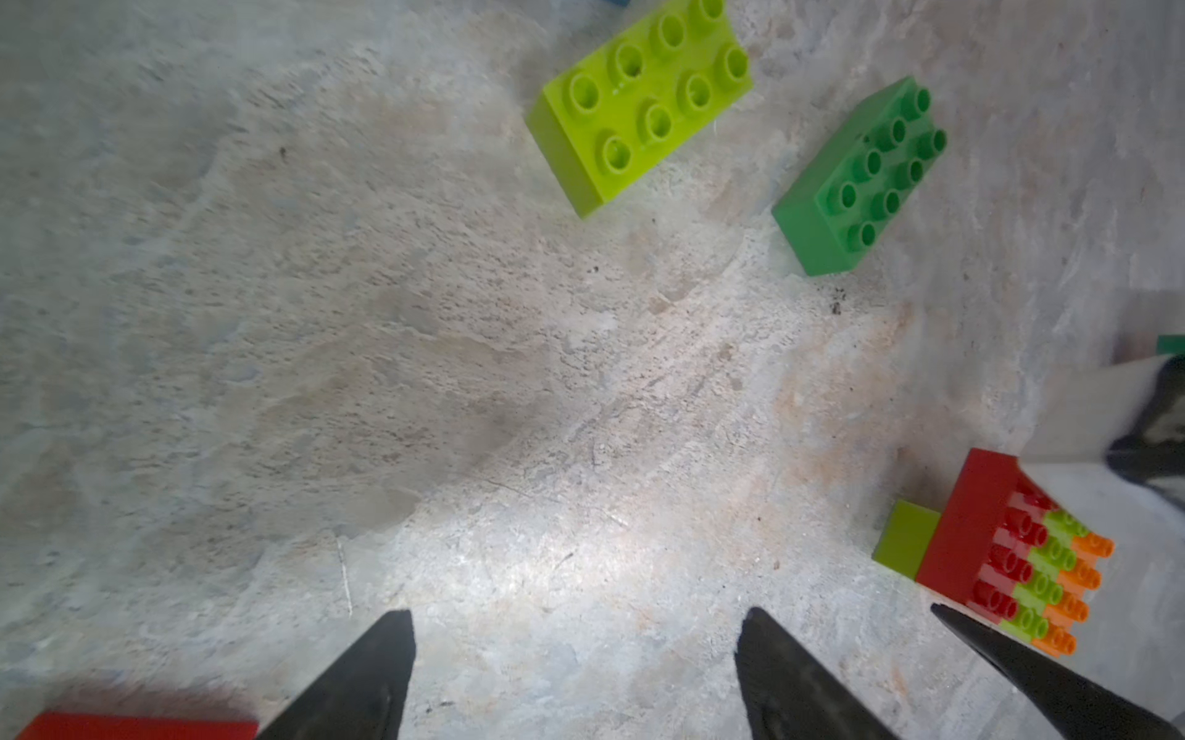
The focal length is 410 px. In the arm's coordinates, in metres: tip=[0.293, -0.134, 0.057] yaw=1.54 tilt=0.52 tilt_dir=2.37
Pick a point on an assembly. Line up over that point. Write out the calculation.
Assembly: at (1013, 550)
Spot straight below the gripper: (526, 538)
Offset right in the picture ≈ 0.196 m
Offset up in the picture ≈ -0.019 m
Picture right, in the arm's axes = (cos(yaw), sin(yaw)) = (cos(1.54), sin(1.54)) = (0.031, 1.000)
Picture up, in the arm's axes = (-sin(yaw), cos(yaw)) = (-1.000, 0.031)
Move = offset right × picture right + offset up × picture up = 0.196 × (0.031, 1.000) + (-0.019) × (-1.000, 0.031) = (0.025, 0.195) m
Target = tip + move = (0.293, -0.134) + (0.025, 0.195) = (0.318, 0.061) m
Distance to move = √(0.025² + 0.195²) = 0.197 m
Lined up to begin with (within 0.02 m)? 0.197 ≥ 0.02, so no
